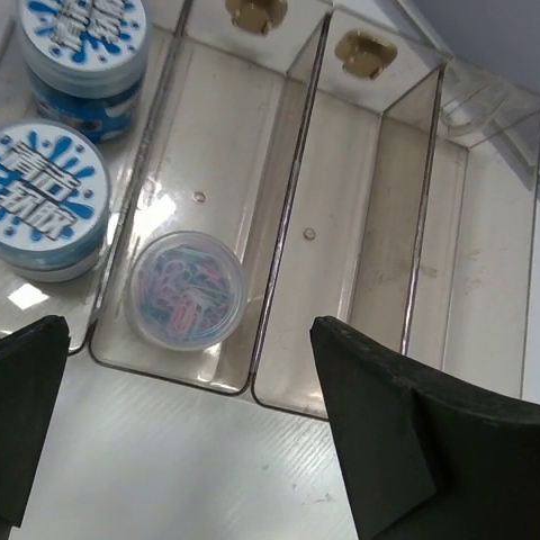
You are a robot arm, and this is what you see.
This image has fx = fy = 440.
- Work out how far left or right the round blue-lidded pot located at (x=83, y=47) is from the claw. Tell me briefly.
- My estimate is 0.050 m to the left.
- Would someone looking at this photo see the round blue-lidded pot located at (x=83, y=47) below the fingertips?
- No.
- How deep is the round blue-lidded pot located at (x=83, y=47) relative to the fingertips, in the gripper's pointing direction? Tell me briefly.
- 0.129 m ahead.
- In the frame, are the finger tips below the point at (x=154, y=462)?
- No.
